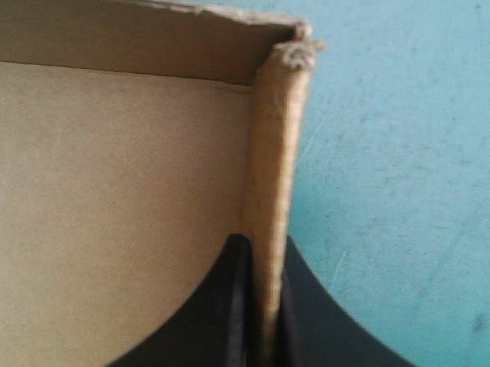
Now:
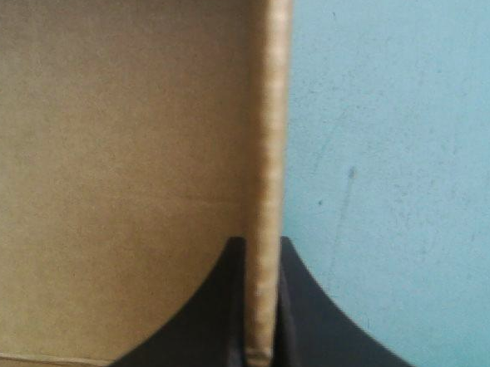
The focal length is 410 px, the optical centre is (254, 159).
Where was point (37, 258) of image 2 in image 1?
out of view
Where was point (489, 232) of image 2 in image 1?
out of view
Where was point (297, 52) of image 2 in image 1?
[422, 57]
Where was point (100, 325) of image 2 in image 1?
out of view
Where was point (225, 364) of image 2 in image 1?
on the gripper
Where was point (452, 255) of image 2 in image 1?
out of view
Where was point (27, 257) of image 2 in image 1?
out of view
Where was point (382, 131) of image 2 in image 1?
out of view
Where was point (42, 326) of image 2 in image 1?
out of view
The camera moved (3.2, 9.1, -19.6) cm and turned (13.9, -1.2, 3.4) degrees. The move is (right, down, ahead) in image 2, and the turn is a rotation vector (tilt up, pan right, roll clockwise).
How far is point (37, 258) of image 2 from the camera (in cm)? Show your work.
Same point in image 1: out of view, so can't triangulate
Depth by eye ≈ 17.0 cm
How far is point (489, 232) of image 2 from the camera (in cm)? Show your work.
Same point in image 1: out of view, so can't triangulate
Depth by eye ≈ 34.4 cm
